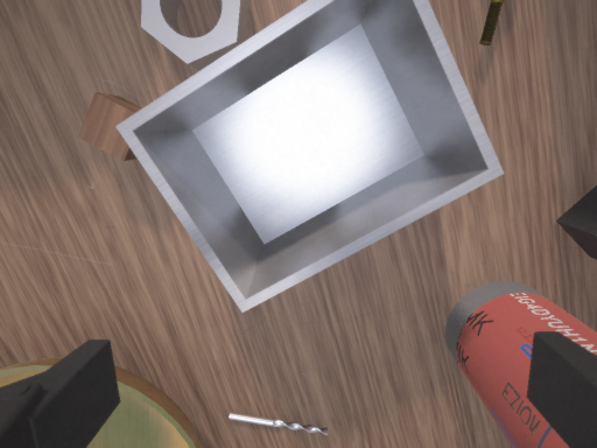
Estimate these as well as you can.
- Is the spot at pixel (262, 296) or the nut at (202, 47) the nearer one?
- The spot at pixel (262, 296) is nearer the lens.
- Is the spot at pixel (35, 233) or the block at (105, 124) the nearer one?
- The block at (105, 124) is nearer the lens.
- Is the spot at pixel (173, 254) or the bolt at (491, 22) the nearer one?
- The bolt at (491, 22) is nearer the lens.
